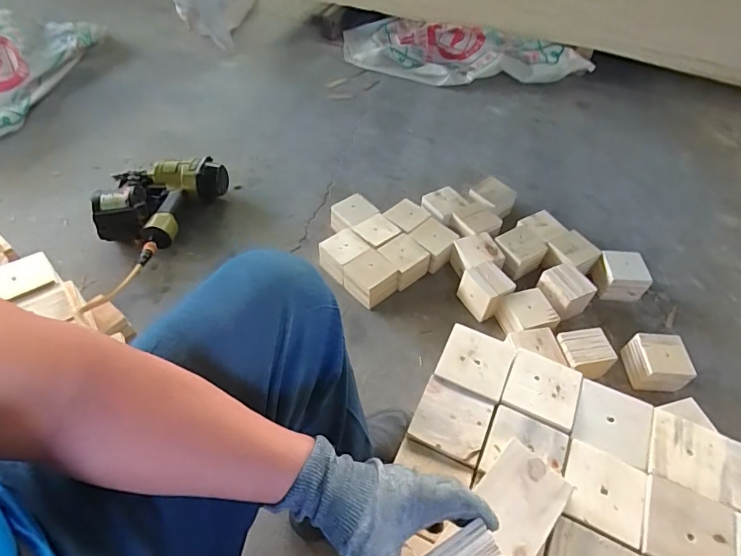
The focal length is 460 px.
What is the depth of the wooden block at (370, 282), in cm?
106.7
